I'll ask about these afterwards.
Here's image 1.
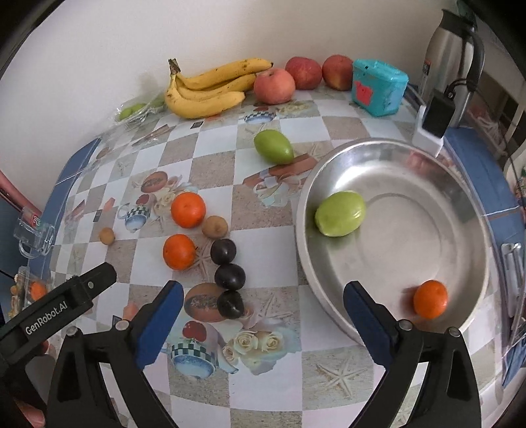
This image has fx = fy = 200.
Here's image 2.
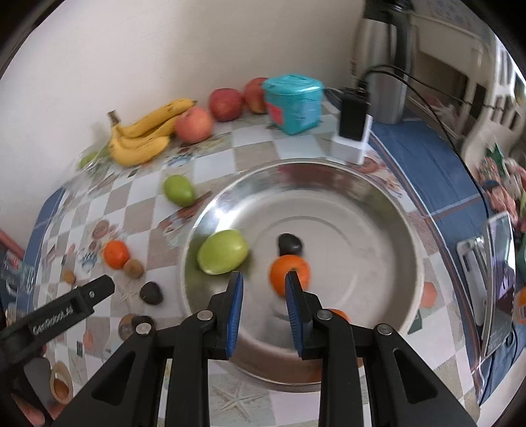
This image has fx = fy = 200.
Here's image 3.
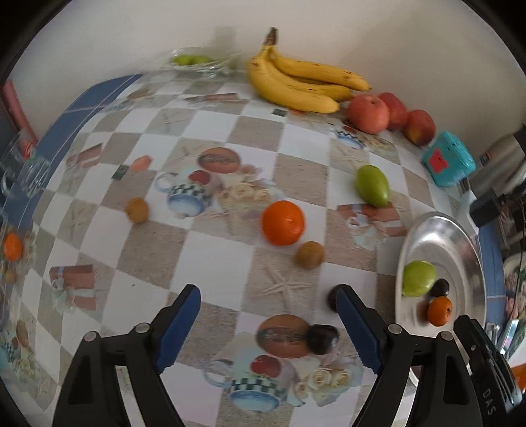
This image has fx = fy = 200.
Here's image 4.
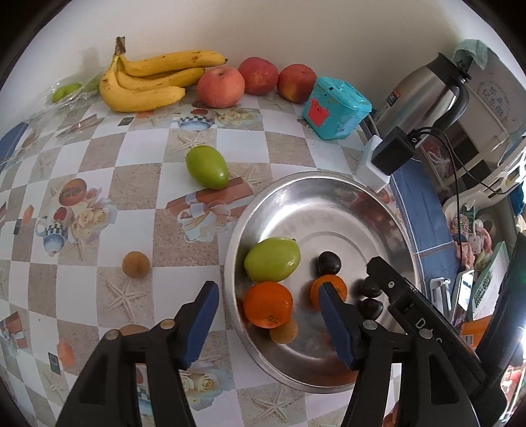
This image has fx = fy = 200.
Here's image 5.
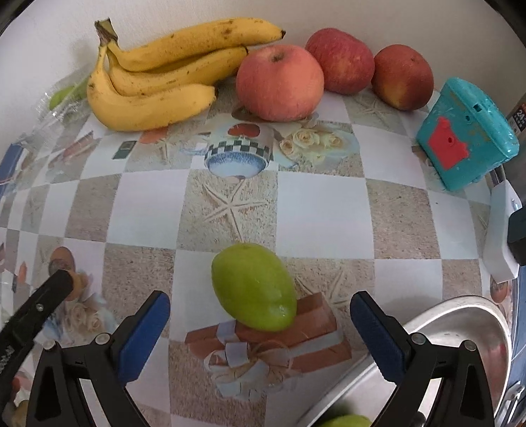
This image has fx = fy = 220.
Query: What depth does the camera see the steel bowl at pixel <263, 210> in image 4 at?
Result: 19.2 cm
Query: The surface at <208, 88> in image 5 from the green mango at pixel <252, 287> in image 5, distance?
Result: 16.4 cm
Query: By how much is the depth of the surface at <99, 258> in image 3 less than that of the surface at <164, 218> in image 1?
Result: 7.8 cm
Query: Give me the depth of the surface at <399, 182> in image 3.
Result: 25.2 cm
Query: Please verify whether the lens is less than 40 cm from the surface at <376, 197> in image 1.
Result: yes
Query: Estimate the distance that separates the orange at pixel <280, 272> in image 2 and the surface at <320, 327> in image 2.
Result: 9.7 cm
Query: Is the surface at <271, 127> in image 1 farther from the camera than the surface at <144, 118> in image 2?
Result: no
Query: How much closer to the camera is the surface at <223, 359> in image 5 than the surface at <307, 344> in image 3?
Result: 3.9 cm
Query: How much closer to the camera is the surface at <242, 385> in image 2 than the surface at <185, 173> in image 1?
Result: 12.7 cm
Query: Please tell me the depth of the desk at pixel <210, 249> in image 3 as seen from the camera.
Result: 18.5 cm
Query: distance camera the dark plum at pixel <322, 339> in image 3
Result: 14.5 cm
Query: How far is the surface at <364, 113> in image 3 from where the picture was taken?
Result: 25.4 cm
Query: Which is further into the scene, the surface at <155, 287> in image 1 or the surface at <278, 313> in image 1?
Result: the surface at <155, 287> in image 1
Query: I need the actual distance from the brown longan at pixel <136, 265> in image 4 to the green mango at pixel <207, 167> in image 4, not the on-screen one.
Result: 11.6 cm
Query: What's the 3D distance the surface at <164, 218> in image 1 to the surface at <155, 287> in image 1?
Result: 9.0 cm
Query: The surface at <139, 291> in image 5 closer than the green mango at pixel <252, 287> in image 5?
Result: no
